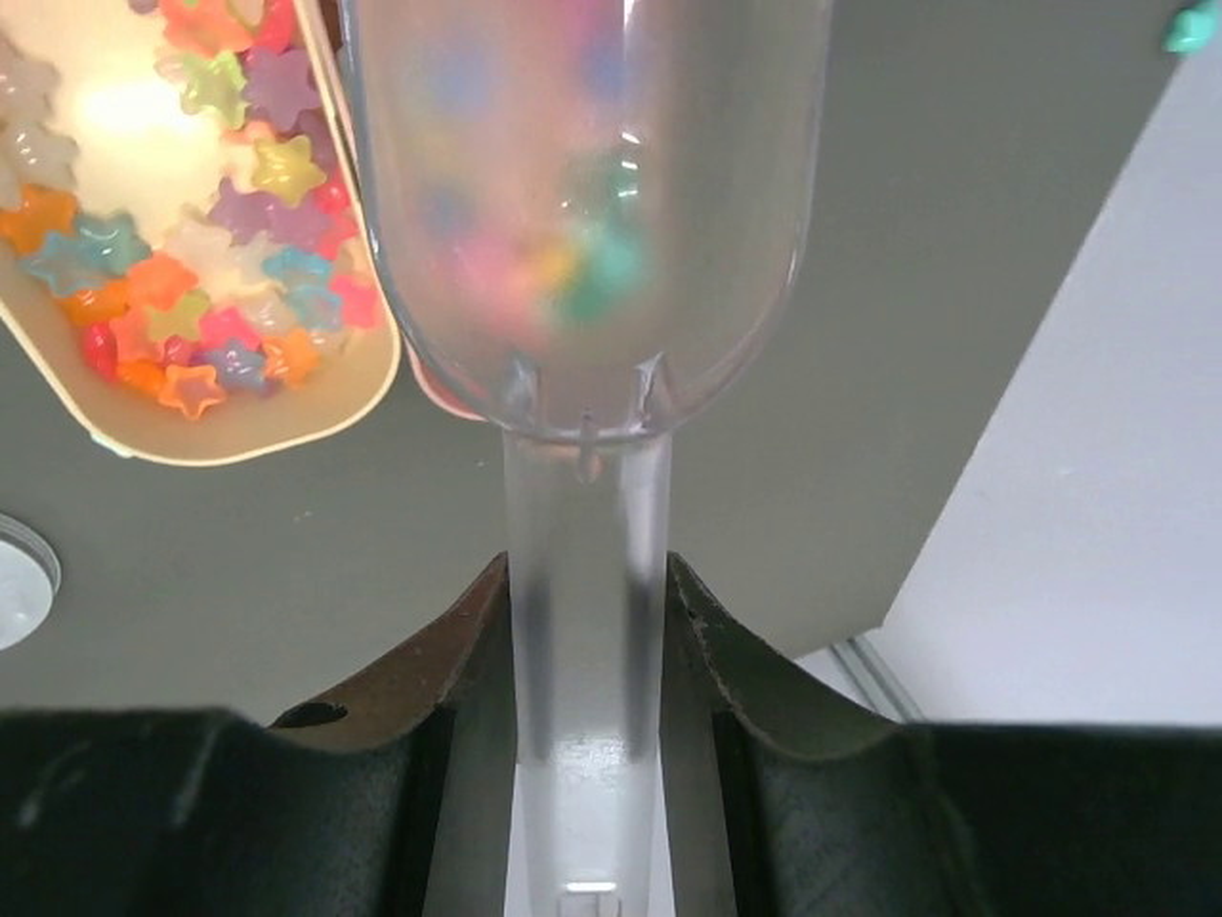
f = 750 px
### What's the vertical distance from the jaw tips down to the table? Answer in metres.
approx. 0.180 m

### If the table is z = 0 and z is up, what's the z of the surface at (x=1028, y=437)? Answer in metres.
approx. 0.029 m

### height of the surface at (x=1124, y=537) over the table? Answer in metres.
approx. 0.118 m

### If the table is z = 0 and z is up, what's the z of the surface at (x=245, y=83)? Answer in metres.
approx. 0.023 m

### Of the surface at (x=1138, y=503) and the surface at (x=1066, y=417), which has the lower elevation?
the surface at (x=1066, y=417)

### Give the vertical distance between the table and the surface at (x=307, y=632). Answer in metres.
approx. 0.000 m

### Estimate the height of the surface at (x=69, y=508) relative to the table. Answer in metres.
approx. 0.000 m

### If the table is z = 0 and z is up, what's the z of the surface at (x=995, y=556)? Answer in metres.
approx. 0.055 m

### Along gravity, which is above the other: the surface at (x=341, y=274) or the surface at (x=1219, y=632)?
the surface at (x=1219, y=632)

